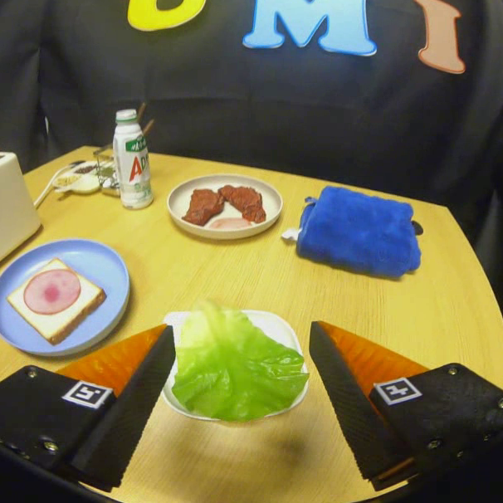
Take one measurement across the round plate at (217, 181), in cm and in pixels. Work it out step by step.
True size ≈ 21.1 cm
Opposite edges: (168, 207), (281, 207)
Apparent size = 281 - 168 = 113 px
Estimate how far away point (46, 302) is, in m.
0.244
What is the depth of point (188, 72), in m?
0.670
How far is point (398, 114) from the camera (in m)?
0.620
